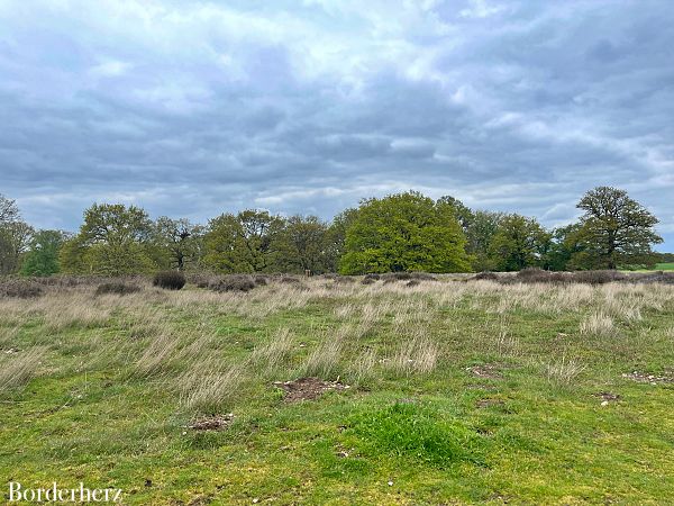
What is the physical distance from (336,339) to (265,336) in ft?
6.29

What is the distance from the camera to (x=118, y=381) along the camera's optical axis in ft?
23.1

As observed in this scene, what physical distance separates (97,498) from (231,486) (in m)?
1.09

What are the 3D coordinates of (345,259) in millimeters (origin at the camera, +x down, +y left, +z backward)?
(668, -911, -47906)

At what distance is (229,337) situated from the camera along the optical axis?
1023cm

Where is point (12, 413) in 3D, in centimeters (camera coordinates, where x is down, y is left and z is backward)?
(208, 422, -577)

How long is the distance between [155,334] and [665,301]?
1567 centimetres

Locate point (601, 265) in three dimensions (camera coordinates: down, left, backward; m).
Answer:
(1.36, -27.86, -46.66)

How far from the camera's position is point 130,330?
10.9 m

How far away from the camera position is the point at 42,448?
466 centimetres

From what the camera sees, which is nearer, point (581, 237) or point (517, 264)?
point (581, 237)

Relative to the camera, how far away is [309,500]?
3.54 m

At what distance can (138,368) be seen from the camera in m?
7.39

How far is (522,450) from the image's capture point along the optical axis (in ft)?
14.5

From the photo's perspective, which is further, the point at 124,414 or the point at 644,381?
the point at 644,381

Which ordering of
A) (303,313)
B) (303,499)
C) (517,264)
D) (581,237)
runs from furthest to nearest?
(517,264)
(581,237)
(303,313)
(303,499)

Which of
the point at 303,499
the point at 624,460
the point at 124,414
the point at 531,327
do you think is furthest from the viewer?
the point at 531,327

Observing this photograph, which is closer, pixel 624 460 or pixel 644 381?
pixel 624 460

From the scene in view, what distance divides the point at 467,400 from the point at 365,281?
21.9m

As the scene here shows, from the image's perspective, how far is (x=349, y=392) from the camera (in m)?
6.38

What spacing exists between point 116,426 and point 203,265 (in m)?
48.3

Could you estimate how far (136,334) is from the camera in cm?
1055

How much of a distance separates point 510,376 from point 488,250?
187 feet
